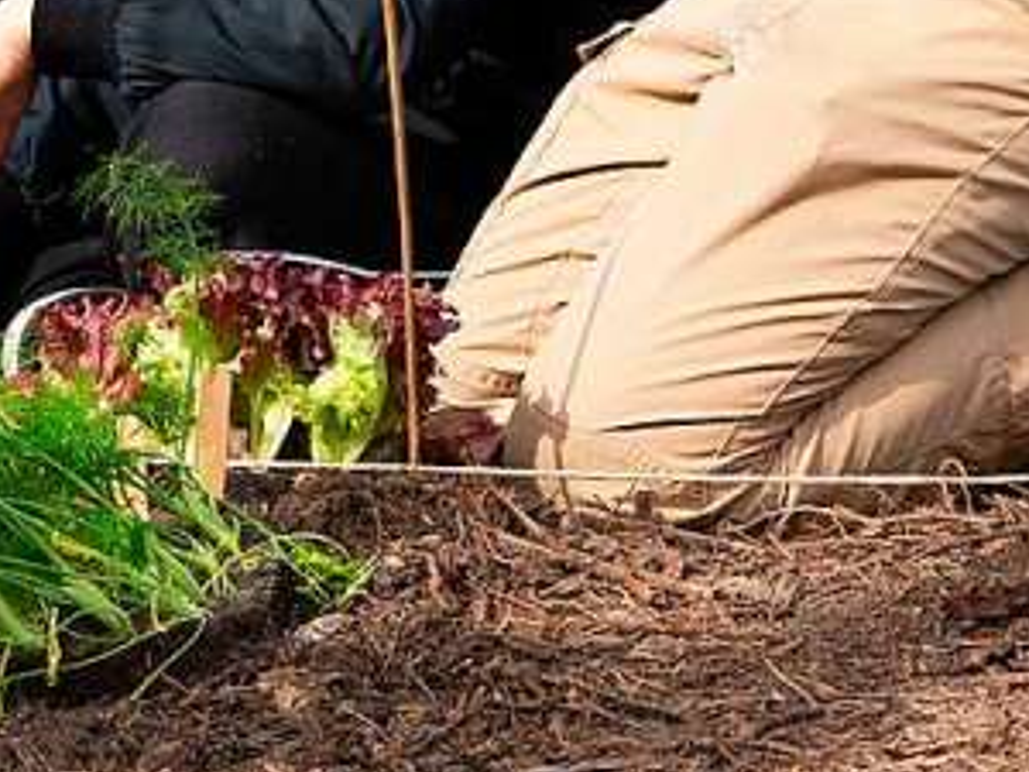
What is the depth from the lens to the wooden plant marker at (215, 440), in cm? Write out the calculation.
Edges: (223, 366), (208, 492)
Physical span parallel to the image plane ≈ 8.9 cm
Apparent span = √((223 - 208)² + (492 - 366)²) = 127 px
Focal length ≈ 9490 px
Depth = focal length · physical span / apparent span = 9490 · 8.9 / 127 = 665.0 cm
